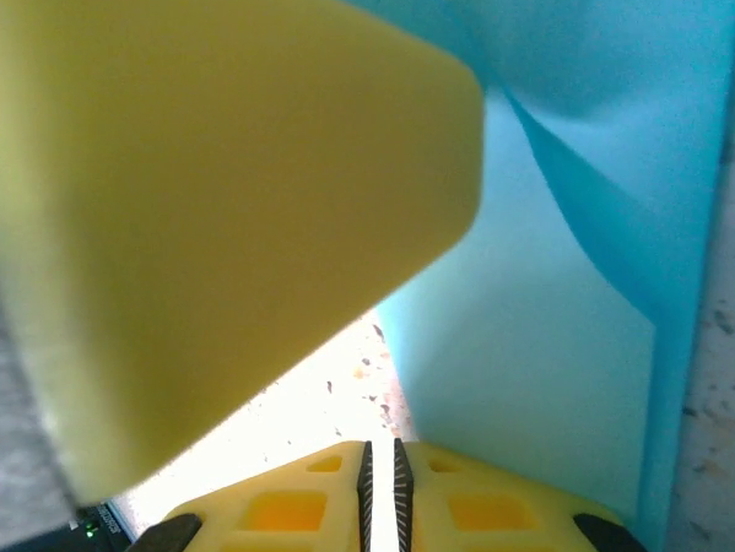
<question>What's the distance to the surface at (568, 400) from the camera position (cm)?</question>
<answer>6.6 cm</answer>
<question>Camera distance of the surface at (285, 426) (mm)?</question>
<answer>132 mm</answer>
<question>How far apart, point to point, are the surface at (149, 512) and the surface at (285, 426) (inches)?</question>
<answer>8.7 in</answer>
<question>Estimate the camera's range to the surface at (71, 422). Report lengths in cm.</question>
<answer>2.6 cm</answer>
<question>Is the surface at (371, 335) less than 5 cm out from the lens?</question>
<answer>nope</answer>
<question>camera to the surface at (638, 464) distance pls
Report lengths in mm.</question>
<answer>62 mm</answer>
